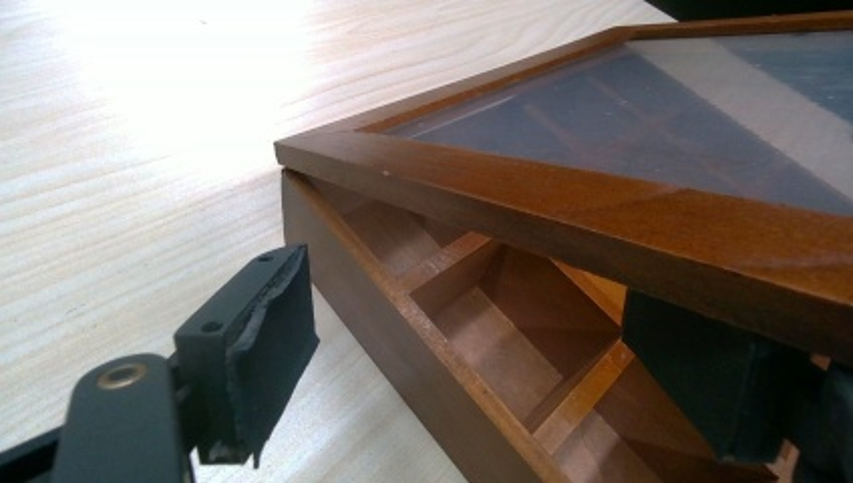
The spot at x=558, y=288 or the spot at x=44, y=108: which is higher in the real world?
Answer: The spot at x=558, y=288
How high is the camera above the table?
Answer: 18 cm
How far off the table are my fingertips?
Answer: 9 cm
